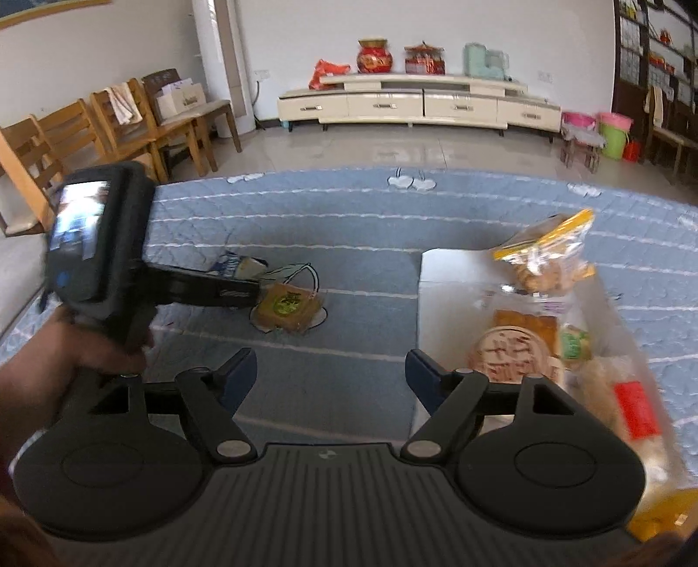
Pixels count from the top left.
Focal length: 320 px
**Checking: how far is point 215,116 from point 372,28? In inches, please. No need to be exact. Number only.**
54

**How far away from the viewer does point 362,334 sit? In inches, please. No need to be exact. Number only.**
9

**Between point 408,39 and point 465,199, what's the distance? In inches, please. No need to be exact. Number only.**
93

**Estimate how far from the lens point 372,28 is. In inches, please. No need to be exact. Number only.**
75

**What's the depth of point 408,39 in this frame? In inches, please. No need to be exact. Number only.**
76

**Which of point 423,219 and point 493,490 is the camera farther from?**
point 423,219

